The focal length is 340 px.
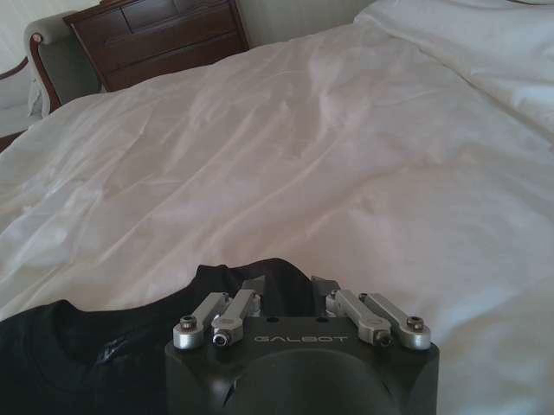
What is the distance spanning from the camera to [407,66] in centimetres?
59.7

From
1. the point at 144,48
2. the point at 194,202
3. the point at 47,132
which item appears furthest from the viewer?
the point at 144,48

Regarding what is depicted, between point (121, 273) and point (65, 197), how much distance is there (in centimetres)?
27.5

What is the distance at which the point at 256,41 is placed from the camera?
2822mm

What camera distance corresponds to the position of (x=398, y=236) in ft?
1.04

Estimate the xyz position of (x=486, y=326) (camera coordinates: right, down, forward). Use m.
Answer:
(0.150, 0.083, 0.238)

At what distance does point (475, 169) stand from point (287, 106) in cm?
36.3

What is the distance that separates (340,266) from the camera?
0.31m

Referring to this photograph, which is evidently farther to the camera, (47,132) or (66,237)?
(47,132)

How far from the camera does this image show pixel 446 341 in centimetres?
23.8

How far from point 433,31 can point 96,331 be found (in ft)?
2.60

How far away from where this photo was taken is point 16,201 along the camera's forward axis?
25.96 inches

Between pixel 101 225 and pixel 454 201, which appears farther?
pixel 101 225

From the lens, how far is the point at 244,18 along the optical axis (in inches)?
107.60

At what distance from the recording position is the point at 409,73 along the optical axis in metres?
0.57

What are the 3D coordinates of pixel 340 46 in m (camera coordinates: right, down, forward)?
(0.166, -0.404, 0.830)

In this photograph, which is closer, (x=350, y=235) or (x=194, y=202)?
(x=350, y=235)

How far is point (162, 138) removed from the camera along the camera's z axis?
2.193ft

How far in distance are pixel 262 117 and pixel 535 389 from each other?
53.1 centimetres

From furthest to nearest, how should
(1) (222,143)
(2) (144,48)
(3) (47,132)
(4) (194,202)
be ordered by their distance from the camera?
1. (2) (144,48)
2. (3) (47,132)
3. (1) (222,143)
4. (4) (194,202)

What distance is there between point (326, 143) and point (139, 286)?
0.30 metres

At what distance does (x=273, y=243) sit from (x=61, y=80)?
268.2 cm

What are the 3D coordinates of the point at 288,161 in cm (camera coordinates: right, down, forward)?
(2.1, -6.8, 47.0)
